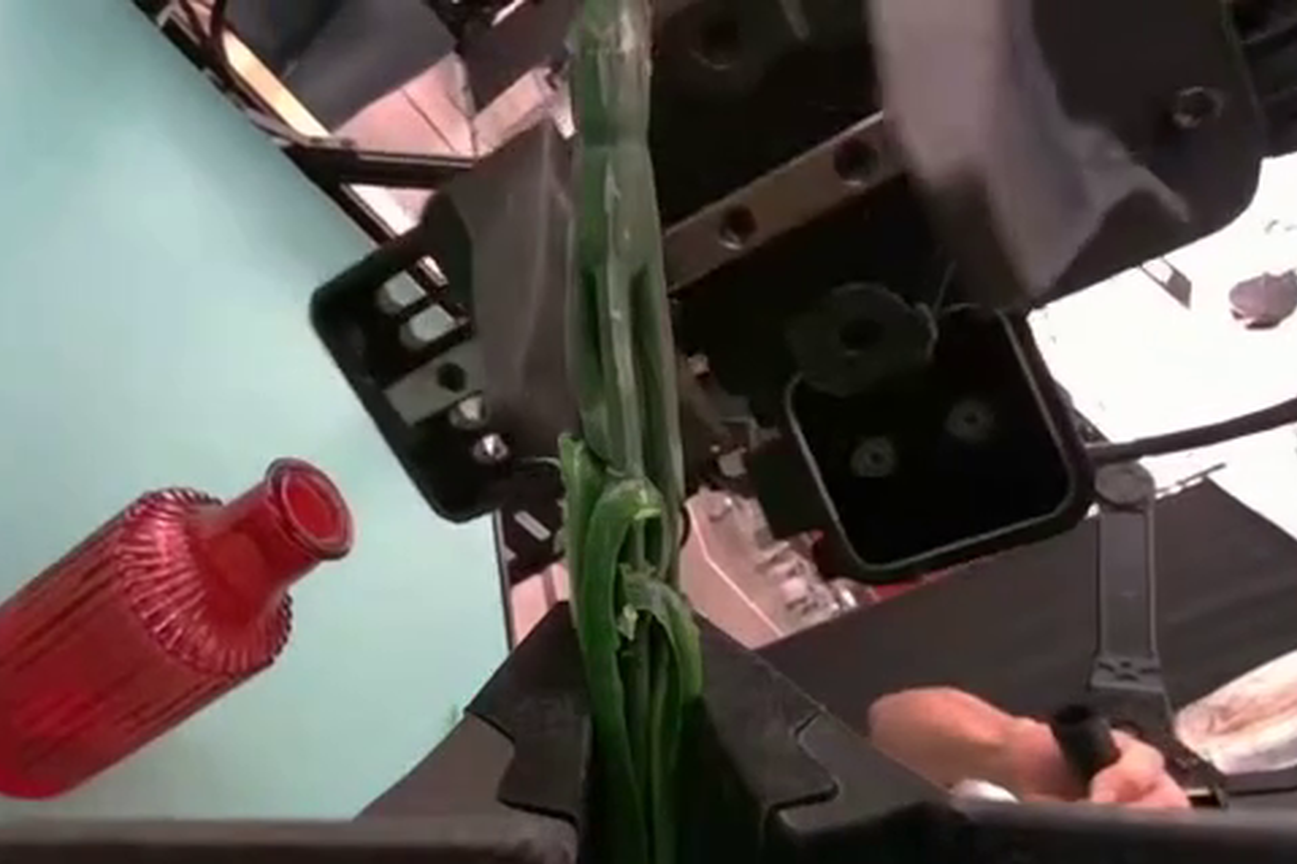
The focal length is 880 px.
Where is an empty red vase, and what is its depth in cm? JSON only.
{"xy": [131, 637], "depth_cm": 22.5}
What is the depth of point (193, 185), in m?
0.511
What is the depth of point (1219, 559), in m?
1.953
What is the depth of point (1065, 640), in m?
1.987
